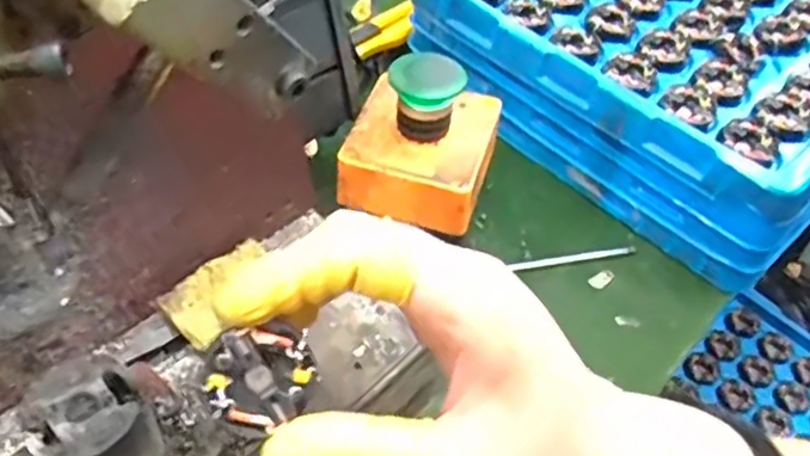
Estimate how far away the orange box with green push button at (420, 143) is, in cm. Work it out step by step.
Endpoints: (446, 56), (394, 219)
Real size: about 9.0 cm
Size in the image = sqrt((446 - 394)^2 + (219 - 56)^2) = 171 px
Focal length: about 730 px
Depth = focal length * real size / size in the image = 730 * 9.0 / 171 = 38.4 cm
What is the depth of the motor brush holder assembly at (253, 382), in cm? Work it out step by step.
Endpoints: (205, 376), (317, 376)
Real size: about 3.1 cm
Size in the image = 317 - 205 = 112 px
Depth = focal length * real size / size in the image = 730 * 3.1 / 112 = 20.2 cm
